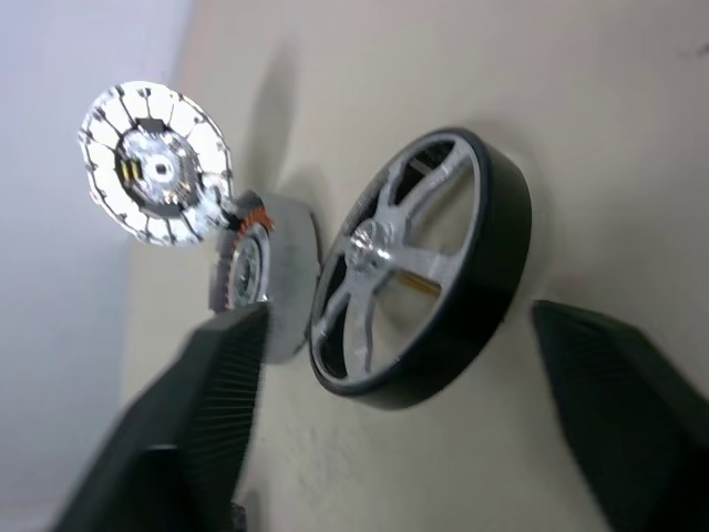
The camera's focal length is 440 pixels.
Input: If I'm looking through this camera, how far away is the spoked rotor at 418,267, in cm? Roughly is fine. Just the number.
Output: 11
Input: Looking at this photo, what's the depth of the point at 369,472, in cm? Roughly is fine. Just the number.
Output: 16
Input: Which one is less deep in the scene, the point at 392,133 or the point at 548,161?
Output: point at 548,161
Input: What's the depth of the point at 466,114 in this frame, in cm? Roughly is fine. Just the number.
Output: 14
